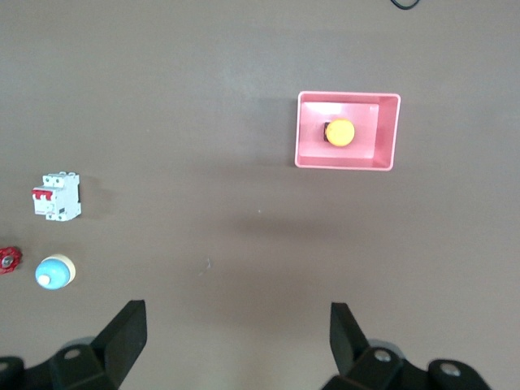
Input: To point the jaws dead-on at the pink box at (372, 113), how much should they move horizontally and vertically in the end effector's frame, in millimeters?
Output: 195 mm right, 154 mm up
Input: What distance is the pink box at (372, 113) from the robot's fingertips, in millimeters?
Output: 443 mm
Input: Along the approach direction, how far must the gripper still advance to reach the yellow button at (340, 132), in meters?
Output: 0.293 m
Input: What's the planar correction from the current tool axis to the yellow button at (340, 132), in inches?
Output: 4.9 in right, 4.6 in up
